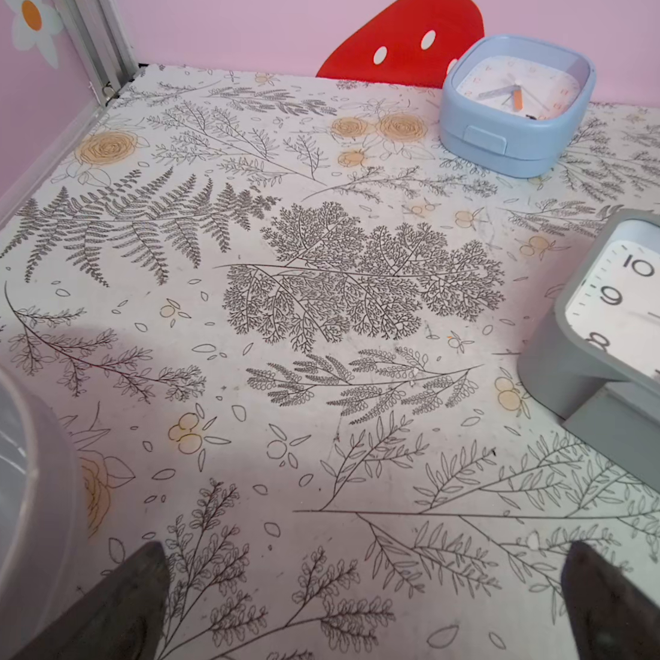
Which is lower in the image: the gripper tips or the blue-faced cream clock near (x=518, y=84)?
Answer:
The gripper tips.
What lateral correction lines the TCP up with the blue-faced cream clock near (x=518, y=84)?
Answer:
10 cm right.
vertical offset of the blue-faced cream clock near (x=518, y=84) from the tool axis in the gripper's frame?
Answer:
10 cm up.
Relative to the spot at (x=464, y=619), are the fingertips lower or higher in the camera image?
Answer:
Higher.
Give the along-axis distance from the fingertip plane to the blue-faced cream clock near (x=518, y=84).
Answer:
26 cm.
